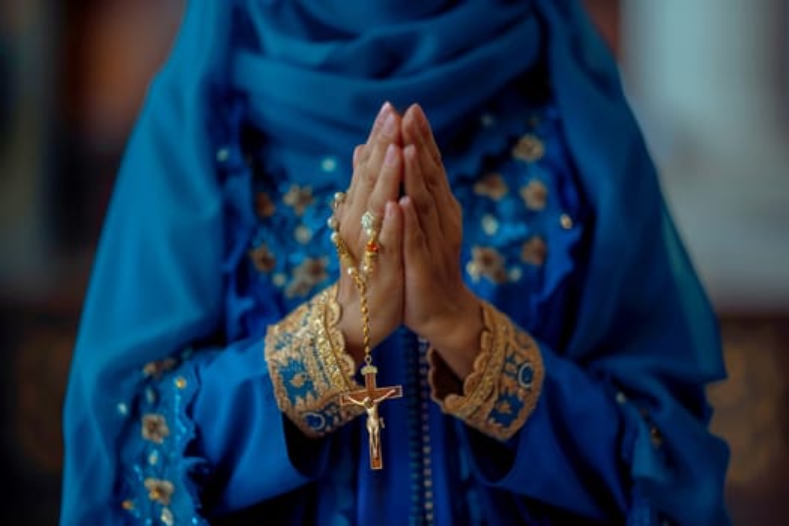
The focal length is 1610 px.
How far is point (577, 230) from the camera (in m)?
1.208
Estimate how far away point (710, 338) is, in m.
1.246
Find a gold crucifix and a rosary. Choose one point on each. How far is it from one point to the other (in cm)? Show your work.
Gold crucifix: at (371, 409), depth ≈ 104.0 cm
Rosary: at (368, 367), depth ≈ 103.7 cm
Difference in the image plane ≈ 2.7 cm
Depth difference = 104.0 - 103.7 = 0.3 cm
Total distance = sqrt(difference in the image plane^2 + depth difference^2) = sqrt(2.7^2 + 0.3^2) = 2.7 cm
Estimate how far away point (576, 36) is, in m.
1.277
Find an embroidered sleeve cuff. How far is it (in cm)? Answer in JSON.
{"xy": [311, 365], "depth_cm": 108.6}
